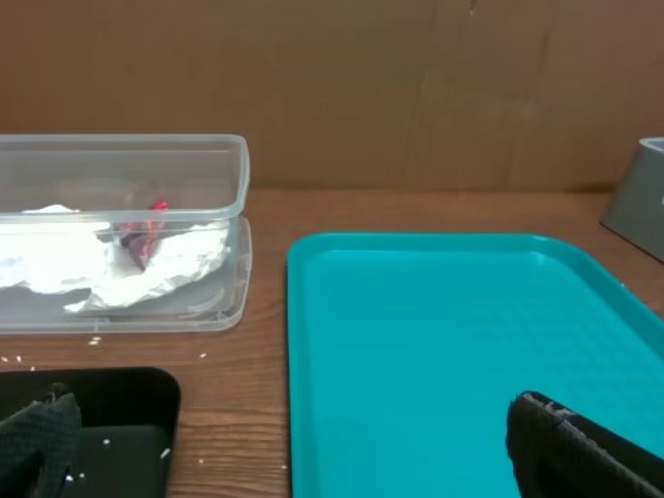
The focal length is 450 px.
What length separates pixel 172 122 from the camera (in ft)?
1.848

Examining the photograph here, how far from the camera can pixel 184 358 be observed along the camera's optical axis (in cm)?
32.6

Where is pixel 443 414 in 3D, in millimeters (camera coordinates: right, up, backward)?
(73, -109, -301)

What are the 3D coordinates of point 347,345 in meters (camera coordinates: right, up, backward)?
(0.012, -0.075, -0.352)

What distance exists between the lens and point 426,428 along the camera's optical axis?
0.291 m

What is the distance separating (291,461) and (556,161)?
56.4 cm

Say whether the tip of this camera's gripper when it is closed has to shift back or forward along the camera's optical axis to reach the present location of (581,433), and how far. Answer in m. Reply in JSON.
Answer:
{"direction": "back", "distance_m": 0.018}

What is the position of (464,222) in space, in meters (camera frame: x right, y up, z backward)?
(0.160, 0.033, -0.563)

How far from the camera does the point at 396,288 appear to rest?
0.424m

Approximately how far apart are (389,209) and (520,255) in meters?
0.167

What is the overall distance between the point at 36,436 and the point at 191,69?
53.3 centimetres

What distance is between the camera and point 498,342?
0.369 m

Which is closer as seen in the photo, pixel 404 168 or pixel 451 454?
pixel 451 454

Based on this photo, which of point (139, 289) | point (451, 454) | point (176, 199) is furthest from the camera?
point (176, 199)

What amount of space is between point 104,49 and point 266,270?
335mm

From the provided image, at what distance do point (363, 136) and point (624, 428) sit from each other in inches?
16.56

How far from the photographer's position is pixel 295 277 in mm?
415

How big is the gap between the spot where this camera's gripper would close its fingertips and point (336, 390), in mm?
226

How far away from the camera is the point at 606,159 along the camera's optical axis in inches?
25.66

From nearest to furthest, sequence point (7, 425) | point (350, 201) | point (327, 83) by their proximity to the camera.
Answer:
point (7, 425), point (327, 83), point (350, 201)

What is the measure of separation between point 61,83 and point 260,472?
1.695ft

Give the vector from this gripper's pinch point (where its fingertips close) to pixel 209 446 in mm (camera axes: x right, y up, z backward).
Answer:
(-66, -85, -172)

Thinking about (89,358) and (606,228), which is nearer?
(89,358)

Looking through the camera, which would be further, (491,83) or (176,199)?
(491,83)

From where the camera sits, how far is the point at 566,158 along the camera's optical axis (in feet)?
2.111

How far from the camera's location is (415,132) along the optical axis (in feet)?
1.963

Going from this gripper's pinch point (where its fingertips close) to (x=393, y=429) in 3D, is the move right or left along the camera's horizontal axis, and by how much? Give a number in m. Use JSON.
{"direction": "right", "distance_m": 0.047}
